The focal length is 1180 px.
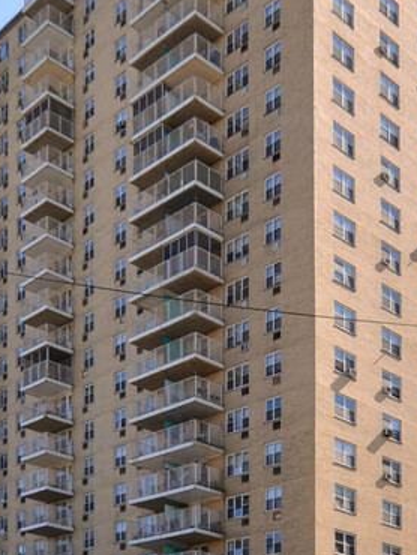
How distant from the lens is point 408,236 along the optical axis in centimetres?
6294

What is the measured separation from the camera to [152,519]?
61454 millimetres

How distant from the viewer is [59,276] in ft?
241

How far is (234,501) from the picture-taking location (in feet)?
189

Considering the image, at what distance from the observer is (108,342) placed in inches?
2742

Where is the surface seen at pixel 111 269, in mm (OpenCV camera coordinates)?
(-5744, -492, 70193)

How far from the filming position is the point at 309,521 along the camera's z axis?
5263cm

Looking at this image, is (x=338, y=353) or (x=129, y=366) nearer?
(x=338, y=353)

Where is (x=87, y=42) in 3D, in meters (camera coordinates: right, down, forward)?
(-7.90, -15.36, 76.94)

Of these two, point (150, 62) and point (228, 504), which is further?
point (150, 62)

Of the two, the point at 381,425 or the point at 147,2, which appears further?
the point at 147,2

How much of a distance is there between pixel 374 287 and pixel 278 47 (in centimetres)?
1313

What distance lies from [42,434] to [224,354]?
64.7 ft

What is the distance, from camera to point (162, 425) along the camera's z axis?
209 ft

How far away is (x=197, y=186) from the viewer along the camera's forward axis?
61.6m

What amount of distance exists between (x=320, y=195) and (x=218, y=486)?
15.1m

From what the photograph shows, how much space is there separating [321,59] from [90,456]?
27378mm

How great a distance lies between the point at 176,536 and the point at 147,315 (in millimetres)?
12891

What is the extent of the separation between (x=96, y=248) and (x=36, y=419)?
11.0m

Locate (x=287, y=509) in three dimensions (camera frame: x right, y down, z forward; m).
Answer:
(3.56, 10.50, 54.07)

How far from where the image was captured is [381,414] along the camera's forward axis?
5803 cm
